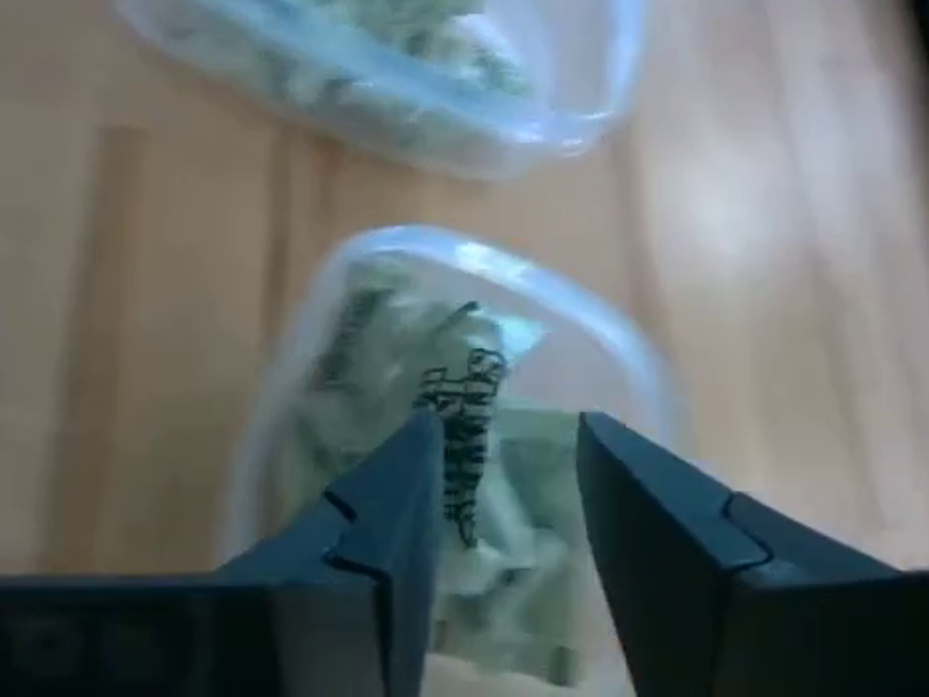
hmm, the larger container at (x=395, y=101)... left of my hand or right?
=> left
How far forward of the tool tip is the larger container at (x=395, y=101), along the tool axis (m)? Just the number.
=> 0.070
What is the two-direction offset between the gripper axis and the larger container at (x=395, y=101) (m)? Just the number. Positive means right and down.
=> -0.028, -0.054
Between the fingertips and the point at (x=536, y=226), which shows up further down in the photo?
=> the fingertips
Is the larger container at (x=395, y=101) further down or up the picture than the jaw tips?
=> up
